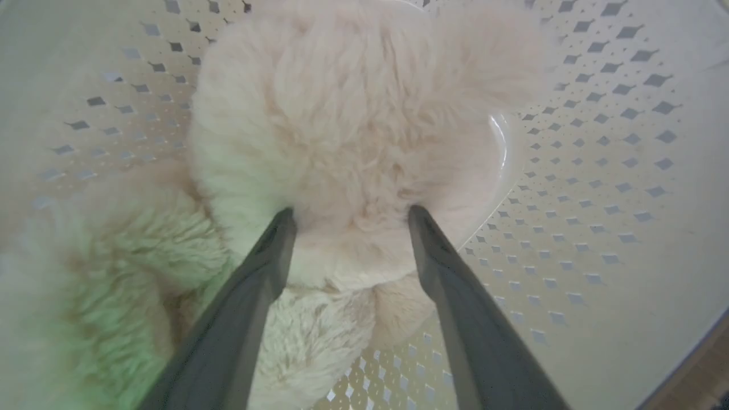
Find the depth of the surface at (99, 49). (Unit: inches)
4.0

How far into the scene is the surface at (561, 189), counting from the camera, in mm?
175

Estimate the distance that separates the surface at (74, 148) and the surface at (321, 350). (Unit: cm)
14.5

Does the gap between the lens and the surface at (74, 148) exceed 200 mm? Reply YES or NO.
NO

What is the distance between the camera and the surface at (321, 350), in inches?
4.8

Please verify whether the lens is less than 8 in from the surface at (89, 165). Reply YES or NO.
YES

